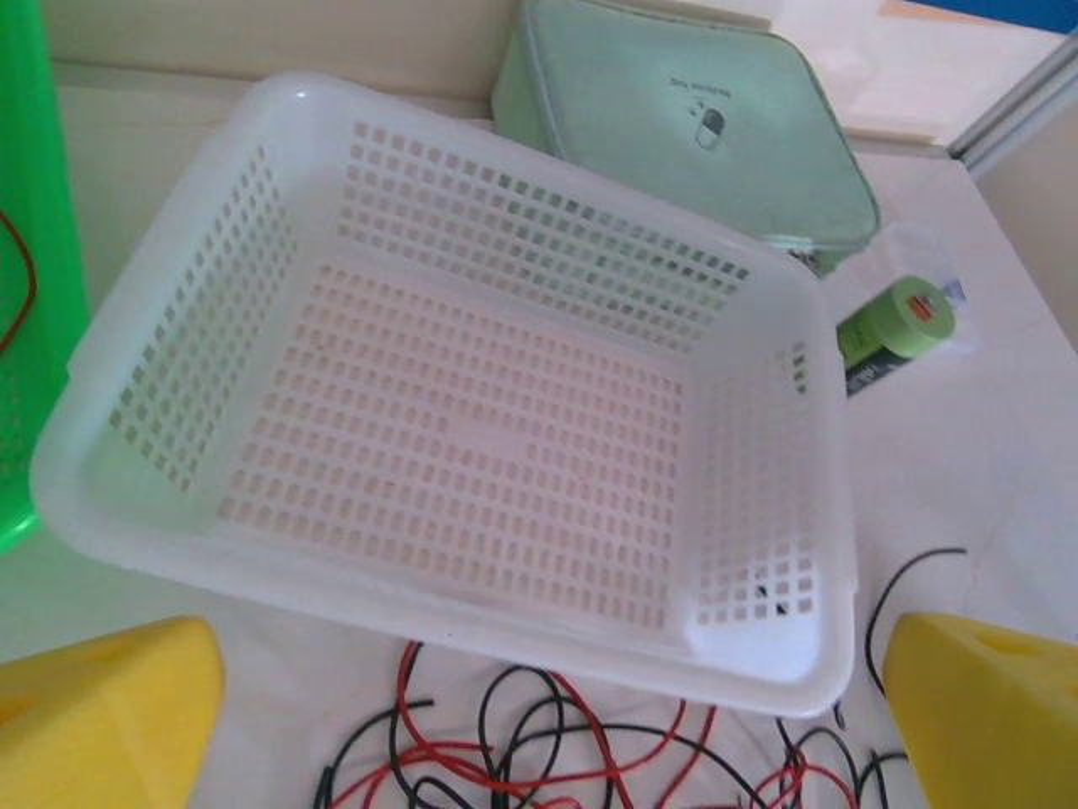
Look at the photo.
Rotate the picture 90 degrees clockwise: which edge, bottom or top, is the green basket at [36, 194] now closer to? top
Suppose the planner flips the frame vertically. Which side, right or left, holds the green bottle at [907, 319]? right
